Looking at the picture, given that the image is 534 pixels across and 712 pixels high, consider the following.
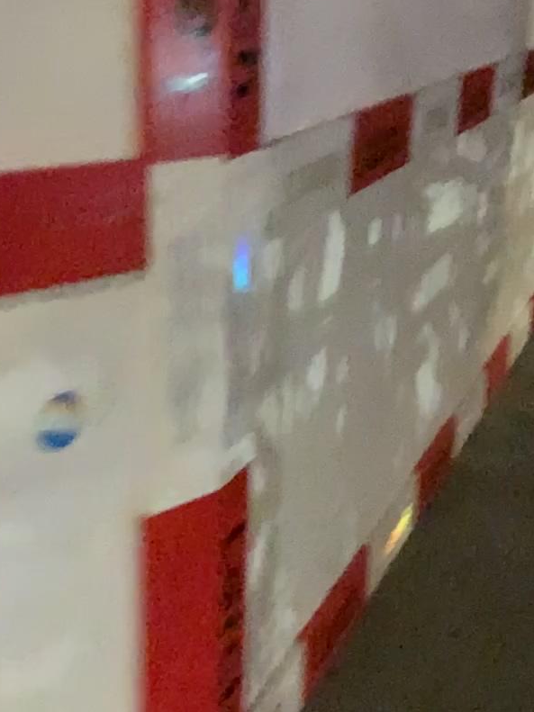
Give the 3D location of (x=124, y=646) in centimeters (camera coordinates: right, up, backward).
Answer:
(-20, -42, -206)

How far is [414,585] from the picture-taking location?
11.0 feet

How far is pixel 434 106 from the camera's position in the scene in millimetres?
3277

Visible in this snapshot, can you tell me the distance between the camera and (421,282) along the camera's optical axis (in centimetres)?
343

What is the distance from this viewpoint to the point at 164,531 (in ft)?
6.82

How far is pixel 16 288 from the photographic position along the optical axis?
5.81ft

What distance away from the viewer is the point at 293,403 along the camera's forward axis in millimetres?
2487

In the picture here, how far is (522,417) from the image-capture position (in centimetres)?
459

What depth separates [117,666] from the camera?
6.75 feet

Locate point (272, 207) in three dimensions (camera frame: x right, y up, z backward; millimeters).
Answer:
(10, 233, -2259)

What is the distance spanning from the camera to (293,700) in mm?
2715
